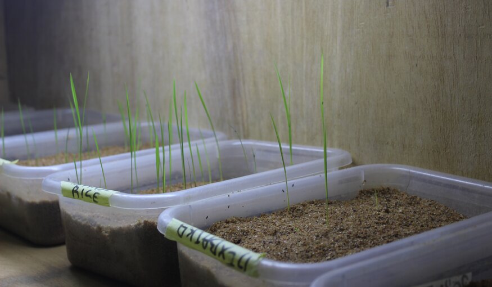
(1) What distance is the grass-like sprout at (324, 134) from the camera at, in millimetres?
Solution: 604mm
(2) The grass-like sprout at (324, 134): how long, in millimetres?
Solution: 123mm
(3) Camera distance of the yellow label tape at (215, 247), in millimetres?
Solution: 540mm
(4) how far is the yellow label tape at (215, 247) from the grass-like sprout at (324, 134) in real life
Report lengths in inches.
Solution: 4.8in
